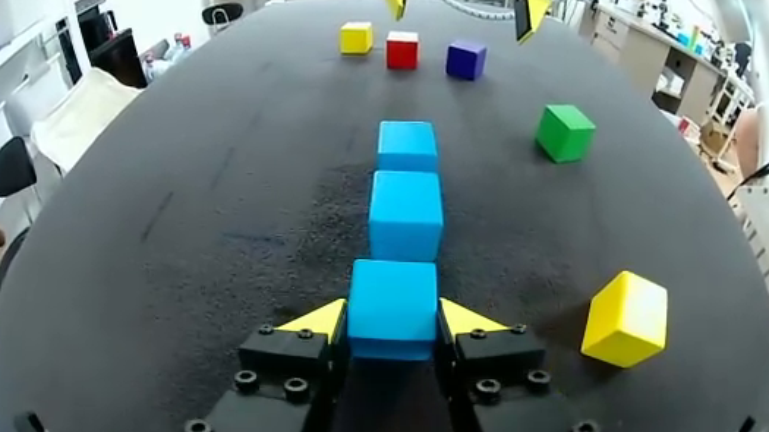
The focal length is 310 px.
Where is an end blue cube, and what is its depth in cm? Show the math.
Pixel: (391, 306)
Opposite edges: (347, 308), (437, 312)
Span in pixels = √((437 − 347)² + (312 − 308)²) = 90 px
Actual span ≈ 2.9 cm
Distance = focal length × actual span / span in pixels = 310 × 2.9 / 90 = 10.0 cm
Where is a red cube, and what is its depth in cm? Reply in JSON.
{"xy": [405, 49], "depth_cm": 28.2}
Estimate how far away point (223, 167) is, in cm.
18.8
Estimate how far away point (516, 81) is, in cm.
29.2
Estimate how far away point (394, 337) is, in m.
0.088
